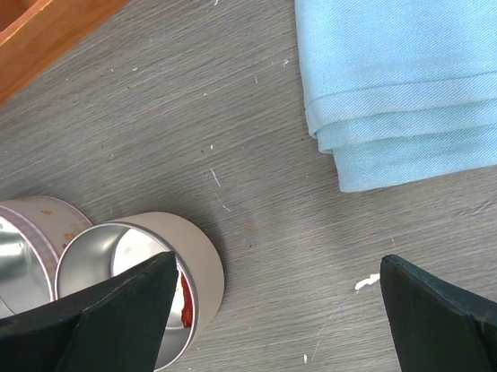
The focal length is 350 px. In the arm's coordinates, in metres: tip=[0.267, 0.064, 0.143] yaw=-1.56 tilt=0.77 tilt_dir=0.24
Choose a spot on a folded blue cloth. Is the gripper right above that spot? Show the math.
Folded blue cloth: pixel (431, 81)
Going straight down, the gripper lands at: (316, 220)
Gap right in the picture ≈ 0.073 m
Gap up in the picture ≈ 0.091 m
Picture right, in the arm's axes = (cos(yaw), sin(yaw)) = (cos(-1.56), sin(-1.56)) = (0.011, -1.000)
Picture up, in the arm's axes = (-sin(yaw), cos(yaw)) = (1.000, 0.011)
Move = gap right × picture right + gap up × picture up = 0.073 × (0.011, -1.000) + 0.091 × (1.000, 0.011) = (0.092, -0.072) m
Target = tip + move = (0.267, 0.064) + (0.092, -0.072) = (0.359, -0.008) m
Length of the move = √(0.092² + (-0.072)²) = 0.117 m
Lined up (within 0.02 m)? 0.117 ≥ 0.02, so no
